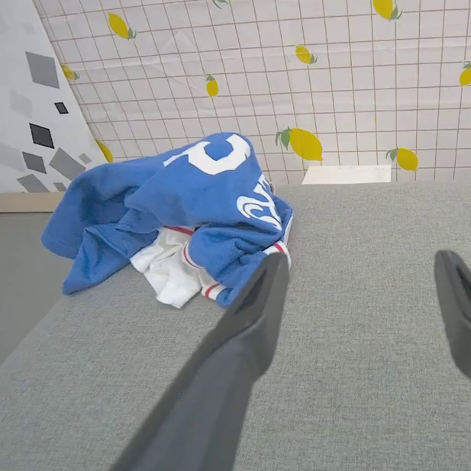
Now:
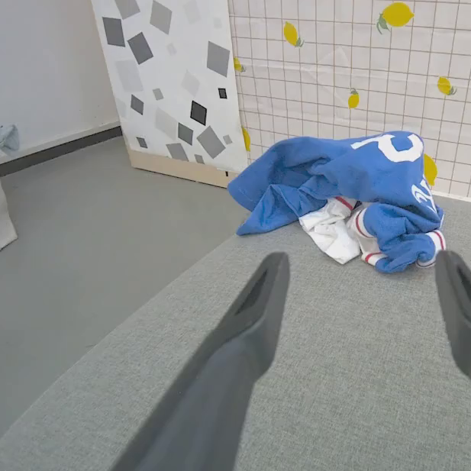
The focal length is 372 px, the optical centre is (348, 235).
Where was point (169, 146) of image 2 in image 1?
[22, 180]
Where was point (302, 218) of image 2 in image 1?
[133, 259]
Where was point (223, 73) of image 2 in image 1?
[54, 85]
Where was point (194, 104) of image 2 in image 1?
[33, 126]
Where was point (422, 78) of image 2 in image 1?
[278, 50]
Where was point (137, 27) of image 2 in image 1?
out of view
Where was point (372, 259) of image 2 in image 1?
[213, 294]
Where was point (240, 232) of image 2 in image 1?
[66, 291]
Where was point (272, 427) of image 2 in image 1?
out of view
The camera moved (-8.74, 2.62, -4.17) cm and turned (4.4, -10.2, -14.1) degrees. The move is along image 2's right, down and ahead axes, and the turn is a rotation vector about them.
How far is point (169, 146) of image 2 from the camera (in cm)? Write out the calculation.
Match in image 1: (22, 180)
Lens distortion: too large to triangulate
Depth by eye ≈ 129.0 cm
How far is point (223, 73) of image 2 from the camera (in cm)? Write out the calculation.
Match in image 1: (54, 85)
Lens distortion: too large to triangulate
Depth by eye ≈ 106.2 cm
